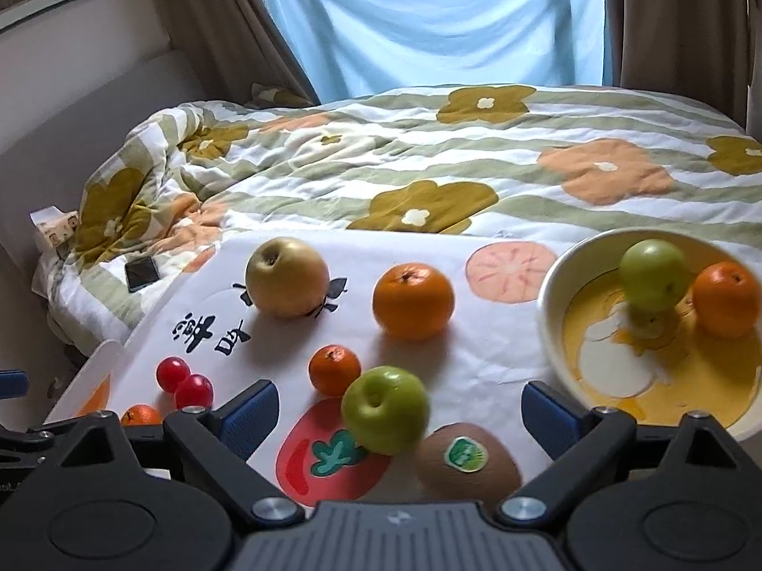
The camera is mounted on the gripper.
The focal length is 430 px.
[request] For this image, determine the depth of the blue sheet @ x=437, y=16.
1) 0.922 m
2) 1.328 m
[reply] 2
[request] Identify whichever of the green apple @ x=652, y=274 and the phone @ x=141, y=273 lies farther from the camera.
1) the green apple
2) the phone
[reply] 2
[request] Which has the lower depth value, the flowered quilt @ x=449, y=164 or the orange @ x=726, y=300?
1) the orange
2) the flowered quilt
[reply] 1
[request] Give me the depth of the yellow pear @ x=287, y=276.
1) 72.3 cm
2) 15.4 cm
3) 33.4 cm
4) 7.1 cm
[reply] 3
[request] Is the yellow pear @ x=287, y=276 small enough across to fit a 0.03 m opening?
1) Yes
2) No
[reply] 2
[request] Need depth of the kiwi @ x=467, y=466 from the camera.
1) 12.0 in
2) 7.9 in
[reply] 2
